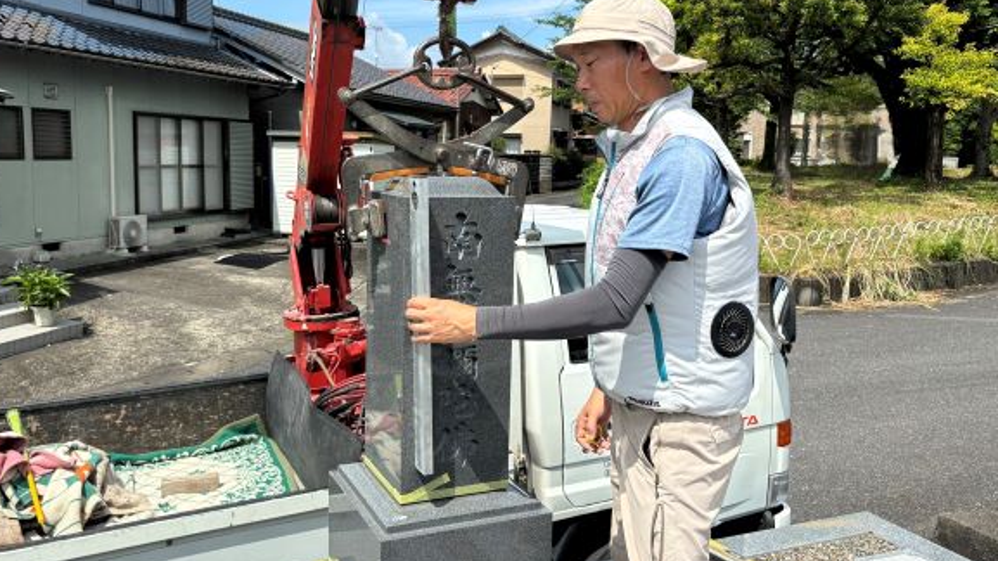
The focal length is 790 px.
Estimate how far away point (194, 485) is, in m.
4.270
